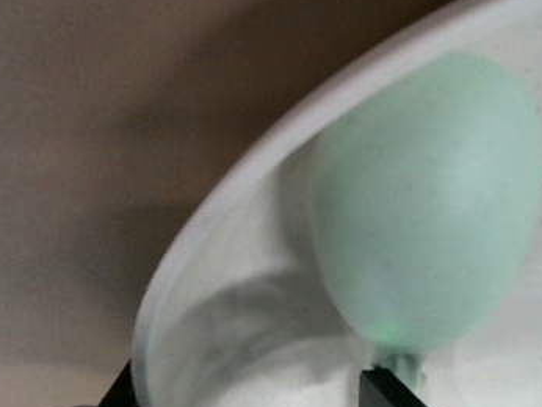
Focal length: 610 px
Operator: Point to a plate. (Use can't see it if it's out of view.)
Robot: (252, 307)
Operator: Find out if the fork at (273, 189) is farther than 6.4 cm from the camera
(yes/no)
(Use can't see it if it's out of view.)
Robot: can't see it
